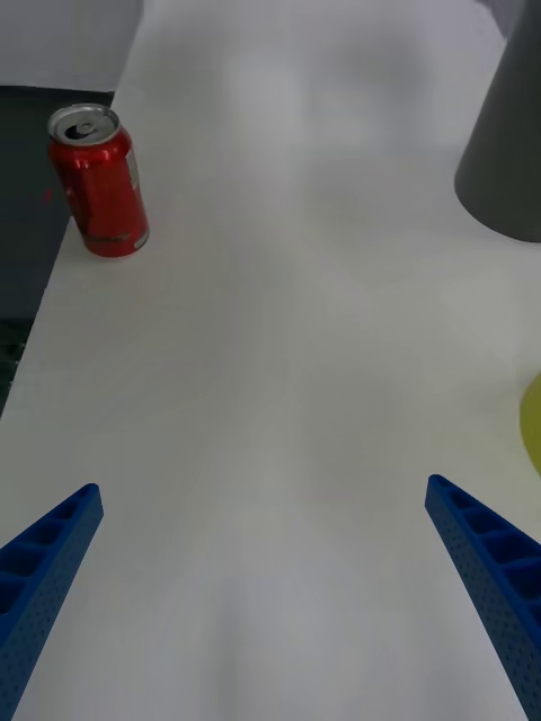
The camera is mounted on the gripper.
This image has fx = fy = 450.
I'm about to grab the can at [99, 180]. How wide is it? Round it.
~6 cm
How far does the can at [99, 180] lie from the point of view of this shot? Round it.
~36 cm
